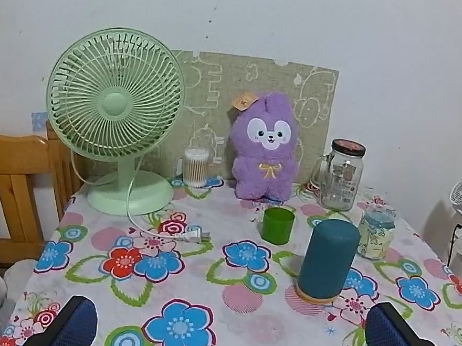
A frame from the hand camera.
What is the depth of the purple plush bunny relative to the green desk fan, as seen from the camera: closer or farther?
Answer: Farther.
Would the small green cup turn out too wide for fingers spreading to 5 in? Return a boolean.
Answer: False
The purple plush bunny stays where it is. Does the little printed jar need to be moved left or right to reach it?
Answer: Left.
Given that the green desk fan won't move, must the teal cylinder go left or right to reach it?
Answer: Left.
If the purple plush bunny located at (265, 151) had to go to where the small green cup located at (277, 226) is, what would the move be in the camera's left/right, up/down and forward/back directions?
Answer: Right by 0.2 in, down by 5.6 in, back by 4.3 in.
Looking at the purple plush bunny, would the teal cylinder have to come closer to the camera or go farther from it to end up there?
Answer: Farther.
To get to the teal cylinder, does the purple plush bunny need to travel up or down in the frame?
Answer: Down.
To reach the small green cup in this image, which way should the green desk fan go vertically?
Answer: Down.
